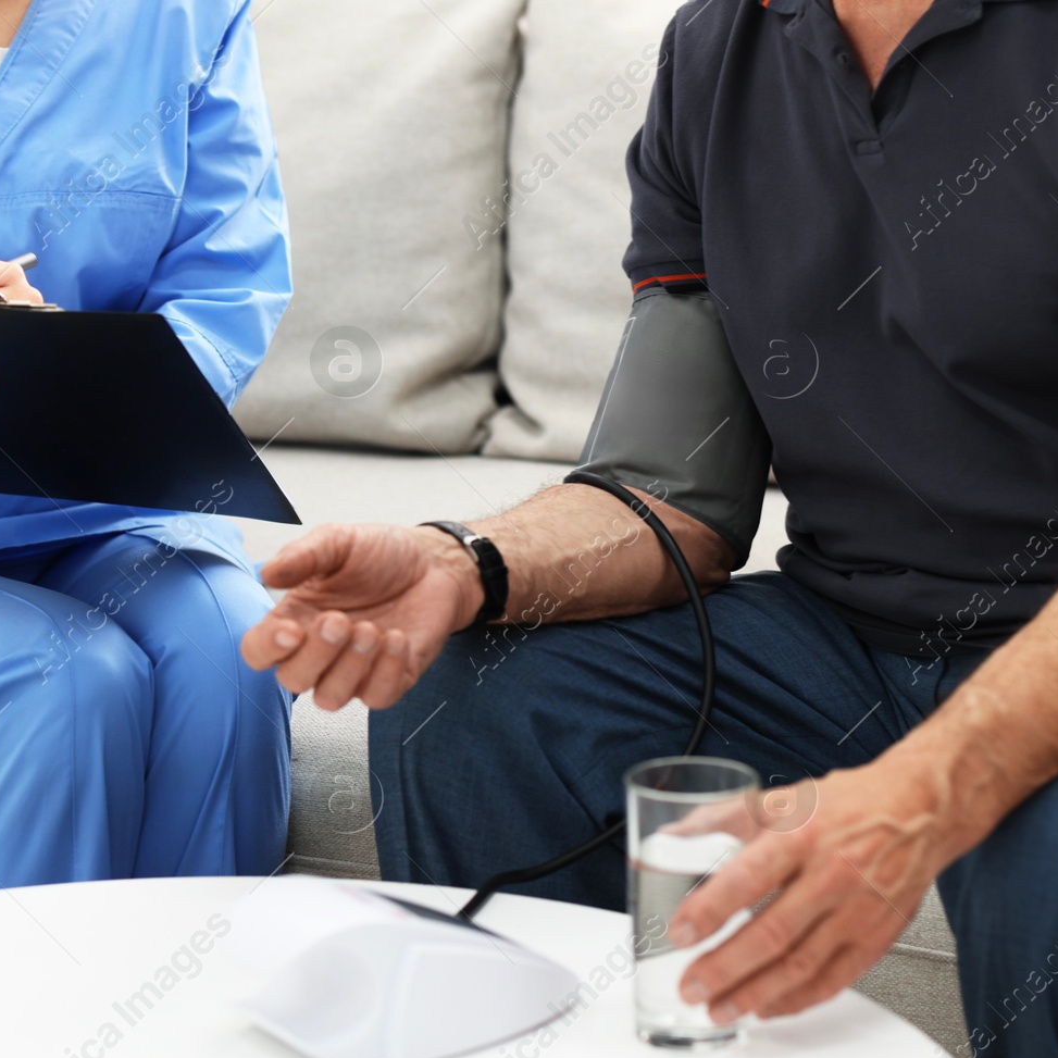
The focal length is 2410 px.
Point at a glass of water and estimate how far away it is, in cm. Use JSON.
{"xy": [671, 869], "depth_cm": 108.0}
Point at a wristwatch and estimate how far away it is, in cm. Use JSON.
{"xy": [486, 569], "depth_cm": 140.6}
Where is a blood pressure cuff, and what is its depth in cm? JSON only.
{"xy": [685, 420], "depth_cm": 152.9}
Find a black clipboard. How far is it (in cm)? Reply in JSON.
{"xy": [76, 403], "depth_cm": 143.3}
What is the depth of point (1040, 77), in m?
1.348
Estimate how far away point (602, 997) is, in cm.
114.9
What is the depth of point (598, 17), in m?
2.053
